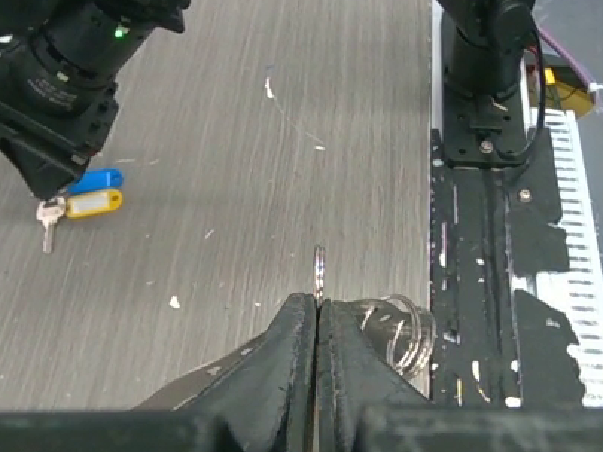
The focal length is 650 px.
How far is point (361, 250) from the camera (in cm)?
50.6
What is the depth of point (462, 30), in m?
0.502
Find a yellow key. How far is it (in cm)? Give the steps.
Pixel: (90, 204)
Opposite edges: (66, 209), (120, 198)
Size in the image = √((120 - 66)² + (209 - 198)²) = 55 px
Physical size ≈ 4.4 cm
Distance from the camera = focal length · physical size / size in the image = 650 · 4.4 / 55 = 52.0 cm
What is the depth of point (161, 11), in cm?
37.0
